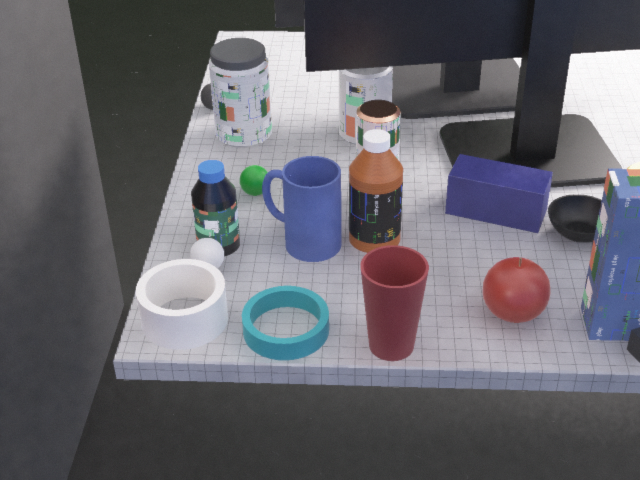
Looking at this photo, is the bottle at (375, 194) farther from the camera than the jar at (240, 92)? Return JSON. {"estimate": false}
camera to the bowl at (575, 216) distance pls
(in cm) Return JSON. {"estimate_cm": 119.2}
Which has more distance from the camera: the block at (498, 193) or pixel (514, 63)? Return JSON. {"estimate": "pixel (514, 63)"}
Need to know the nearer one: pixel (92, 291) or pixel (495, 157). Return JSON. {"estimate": "pixel (495, 157)"}
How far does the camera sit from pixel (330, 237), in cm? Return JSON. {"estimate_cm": 112.6}
